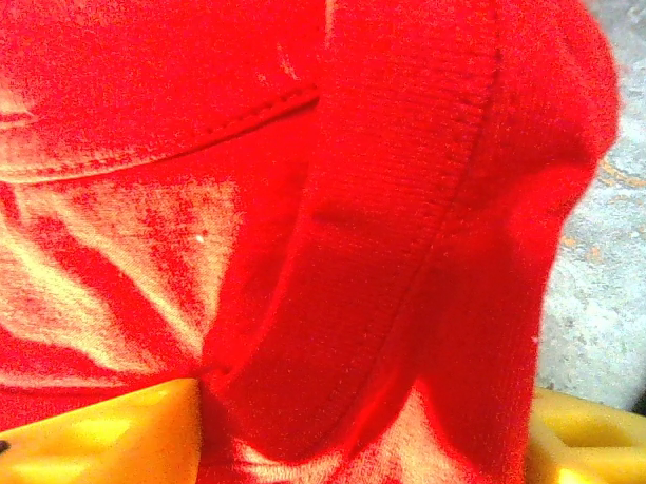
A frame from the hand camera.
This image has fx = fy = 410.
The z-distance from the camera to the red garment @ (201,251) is 8.6 centimetres.
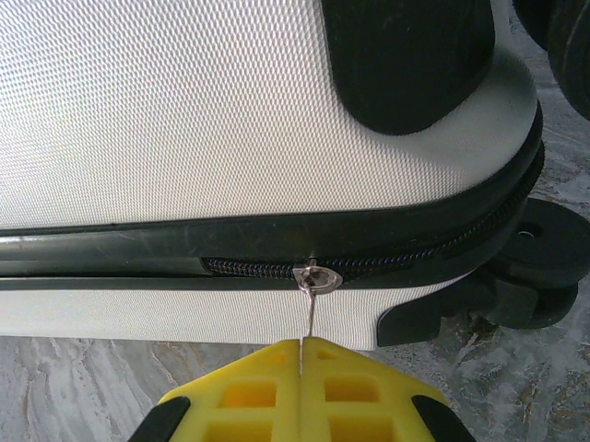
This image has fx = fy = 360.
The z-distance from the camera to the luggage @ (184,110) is 7.6 centimetres.
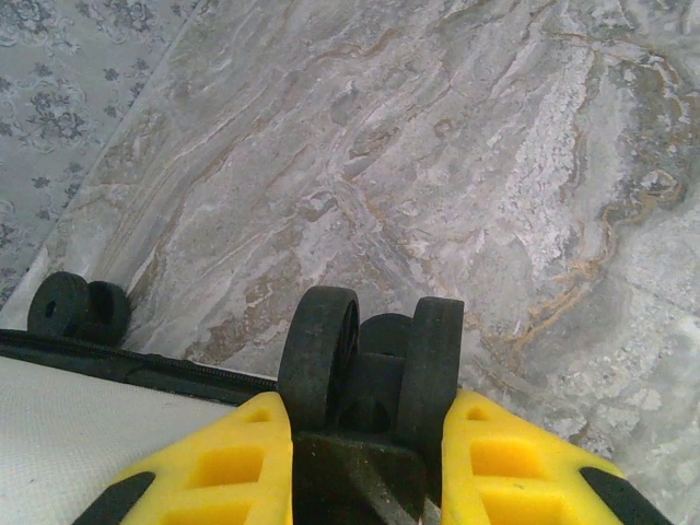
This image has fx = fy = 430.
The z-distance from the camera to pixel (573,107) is 27.8 centimetres.
